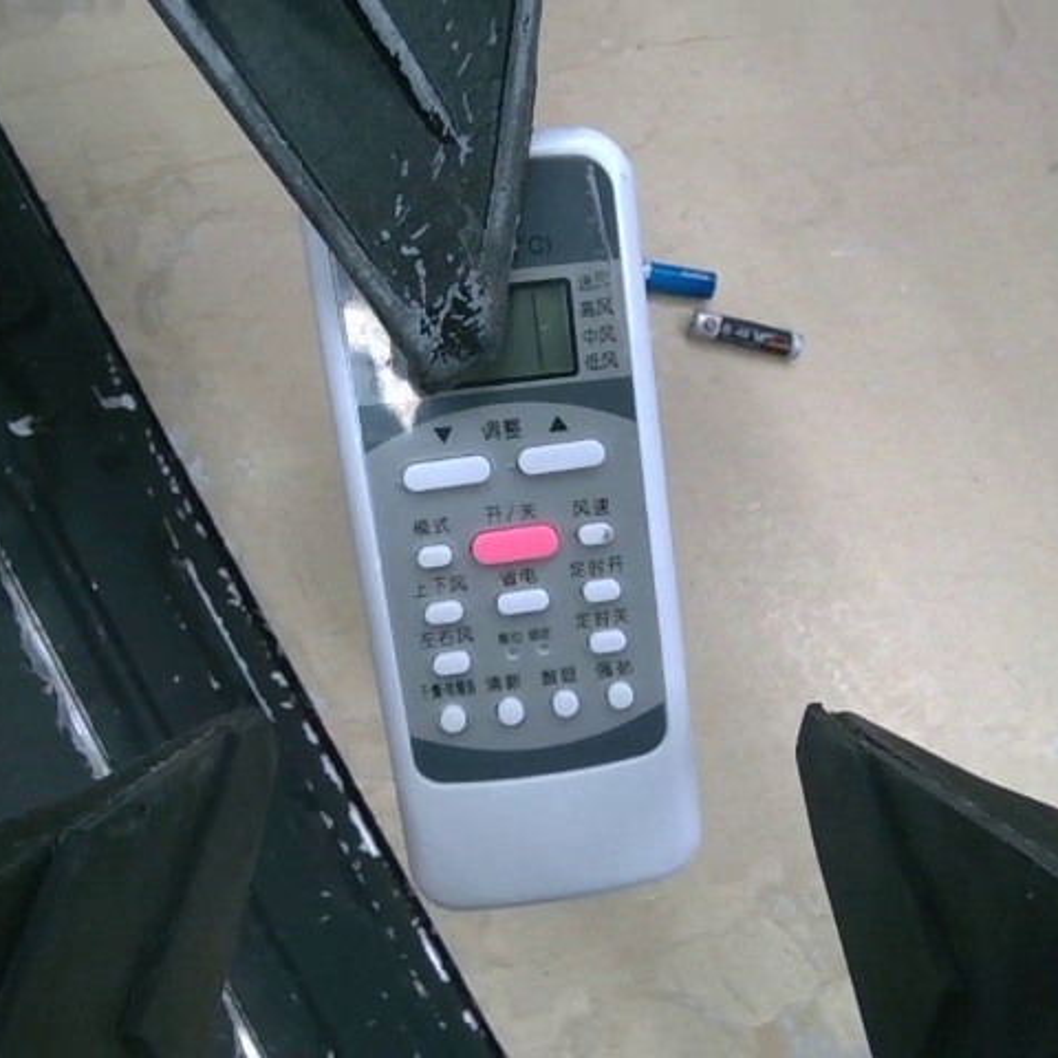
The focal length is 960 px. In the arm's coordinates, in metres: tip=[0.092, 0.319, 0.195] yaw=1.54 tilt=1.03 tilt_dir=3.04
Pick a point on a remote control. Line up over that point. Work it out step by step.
Remote control: at (532, 598)
Going straight down, the gripper lands at: (526, 714)
Offset right in the picture ≈ 0.000 m
Offset up in the picture ≈ 0.019 m
Picture right, in the arm's axes = (cos(yaw), sin(yaw)) = (cos(1.54), sin(1.54)) = (0.031, 1.000)
Picture up, in the arm's axes = (-sin(yaw), cos(yaw)) = (-1.000, 0.031)
Move = offset right × picture right + offset up × picture up = 0.000 × (0.031, 1.000) + 0.019 × (-1.000, 0.031) = (-0.019, 0.001) m
New position = tip + move = (0.092, 0.319) + (-0.019, 0.001) = (0.073, 0.320) m
Distance to move = √((-0.019)² + 0.001²) = 0.019 m
Already lined up (within 0.02 m)? 0.019 < 0.02, so yes
